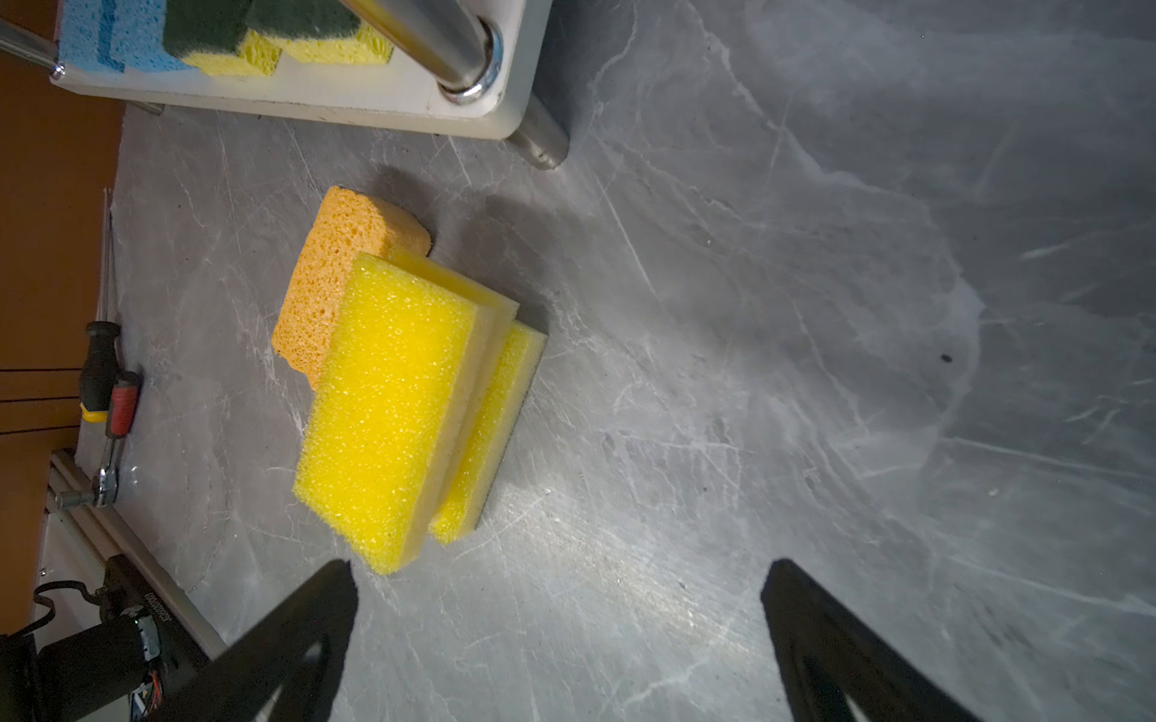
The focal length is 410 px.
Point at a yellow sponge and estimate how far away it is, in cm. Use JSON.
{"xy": [455, 520], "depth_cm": 20.9}
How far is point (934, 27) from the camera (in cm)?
14.6
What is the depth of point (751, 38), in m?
0.173
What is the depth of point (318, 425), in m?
0.187
